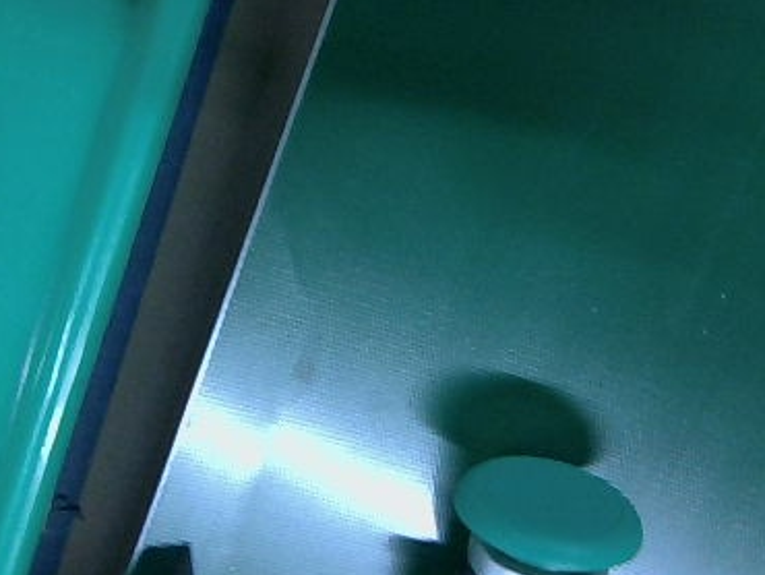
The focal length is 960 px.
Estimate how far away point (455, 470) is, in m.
0.209
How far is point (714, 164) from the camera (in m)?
0.202
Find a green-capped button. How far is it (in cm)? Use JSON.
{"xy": [544, 513], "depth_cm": 19.8}
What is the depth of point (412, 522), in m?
0.211
